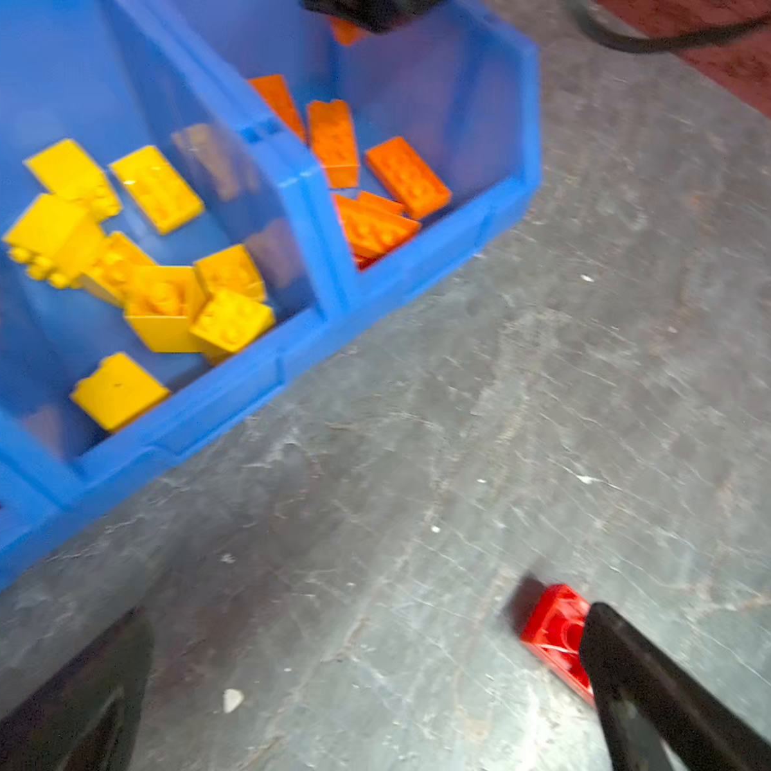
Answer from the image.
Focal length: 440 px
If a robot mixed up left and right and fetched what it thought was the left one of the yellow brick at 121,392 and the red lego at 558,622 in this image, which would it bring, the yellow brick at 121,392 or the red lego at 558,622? The red lego.
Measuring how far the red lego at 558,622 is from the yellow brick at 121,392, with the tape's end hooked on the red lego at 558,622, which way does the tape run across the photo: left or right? Left.
